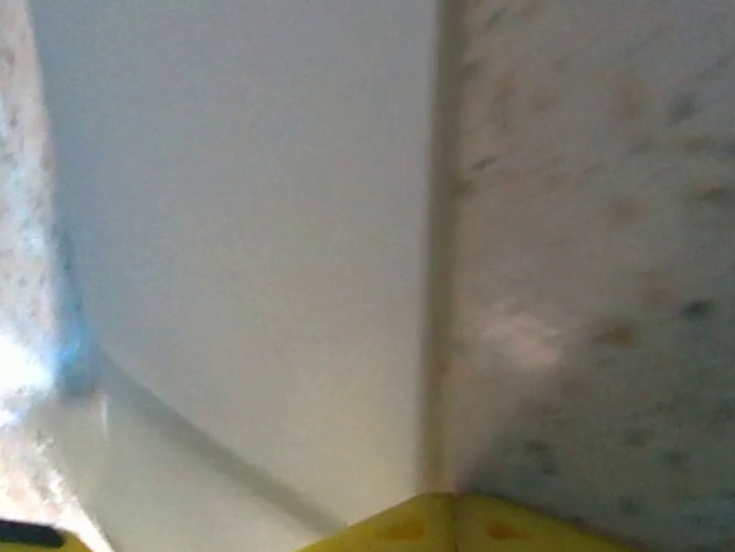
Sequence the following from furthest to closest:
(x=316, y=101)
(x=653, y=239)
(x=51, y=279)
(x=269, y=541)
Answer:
(x=51, y=279) > (x=269, y=541) > (x=316, y=101) > (x=653, y=239)

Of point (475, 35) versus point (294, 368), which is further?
point (294, 368)

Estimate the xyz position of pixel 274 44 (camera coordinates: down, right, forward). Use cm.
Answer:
(-3.0, -1.2, 9.3)

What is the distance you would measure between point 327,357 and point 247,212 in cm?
2.5

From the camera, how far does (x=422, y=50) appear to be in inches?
3.00

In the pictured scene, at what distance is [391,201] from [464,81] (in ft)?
0.060

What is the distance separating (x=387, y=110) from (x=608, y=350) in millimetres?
37

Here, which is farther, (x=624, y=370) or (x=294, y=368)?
(x=294, y=368)

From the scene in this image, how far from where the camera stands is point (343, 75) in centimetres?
8.6

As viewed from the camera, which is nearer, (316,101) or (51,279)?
(316,101)

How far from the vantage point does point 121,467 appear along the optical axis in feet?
0.579

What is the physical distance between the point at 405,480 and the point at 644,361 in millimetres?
44

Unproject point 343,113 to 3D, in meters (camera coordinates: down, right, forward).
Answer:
(-0.020, -0.003, 0.088)

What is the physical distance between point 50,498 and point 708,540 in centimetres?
20.8

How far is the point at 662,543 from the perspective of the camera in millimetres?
72

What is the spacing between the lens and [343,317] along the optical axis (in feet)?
0.326

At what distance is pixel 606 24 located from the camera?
60mm

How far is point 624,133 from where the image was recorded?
2.45 inches

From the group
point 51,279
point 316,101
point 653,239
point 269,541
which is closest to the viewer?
point 653,239

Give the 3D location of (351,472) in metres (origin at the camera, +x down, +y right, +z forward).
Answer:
(0.030, -0.002, 0.109)

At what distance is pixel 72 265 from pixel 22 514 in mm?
138

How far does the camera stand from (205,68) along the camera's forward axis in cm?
10.6

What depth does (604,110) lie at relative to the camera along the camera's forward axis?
0.063 metres
